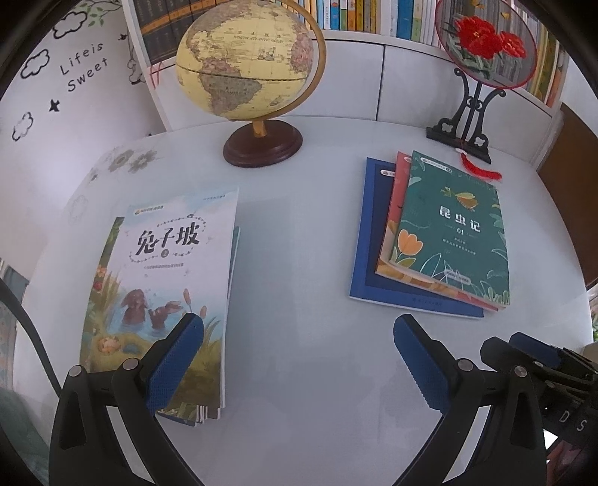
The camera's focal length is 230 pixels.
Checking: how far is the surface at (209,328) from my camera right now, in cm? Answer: Roughly 16.8 cm
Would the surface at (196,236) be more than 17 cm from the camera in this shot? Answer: Yes
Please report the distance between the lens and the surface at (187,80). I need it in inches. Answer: Roughly 7.7 in
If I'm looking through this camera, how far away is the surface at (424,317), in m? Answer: Roughly 0.202 m
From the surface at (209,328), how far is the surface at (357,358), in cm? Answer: Roughly 13.3 cm
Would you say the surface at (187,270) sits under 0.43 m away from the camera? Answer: Yes
